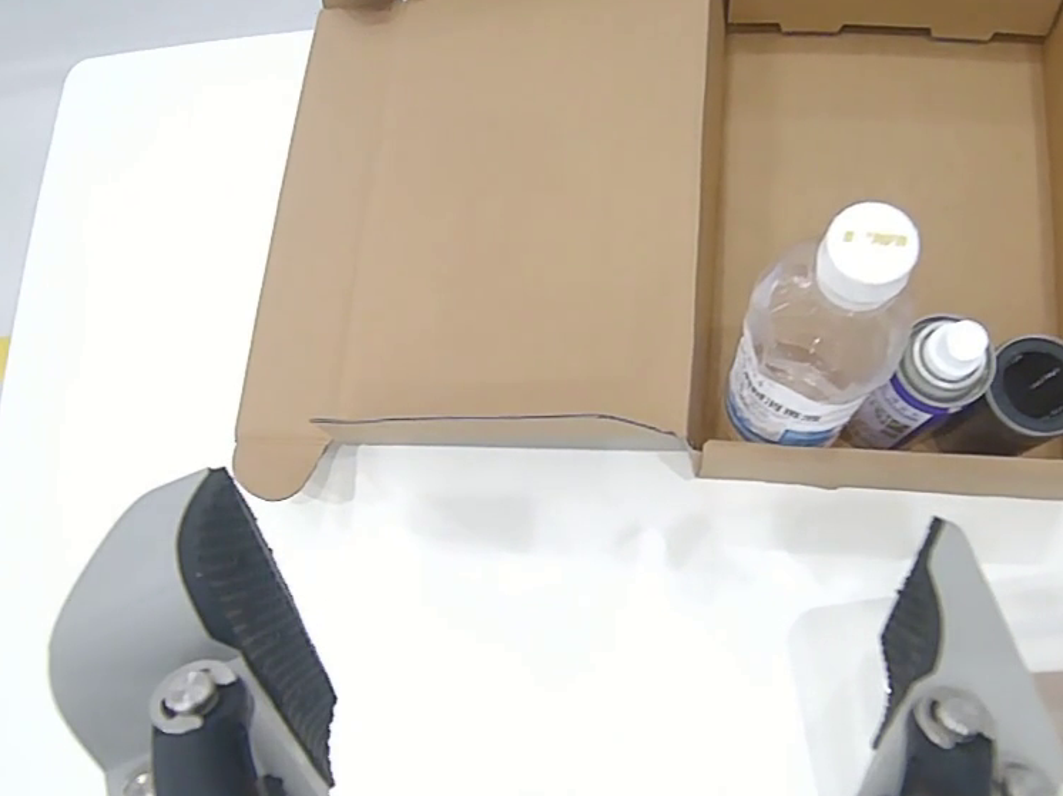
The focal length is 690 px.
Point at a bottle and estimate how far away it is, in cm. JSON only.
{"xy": [825, 328], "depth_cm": 24.7}
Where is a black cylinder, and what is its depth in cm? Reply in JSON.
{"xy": [1040, 390], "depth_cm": 33.0}
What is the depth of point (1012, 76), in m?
0.41
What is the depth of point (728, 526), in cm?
39.1
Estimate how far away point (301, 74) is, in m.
0.47
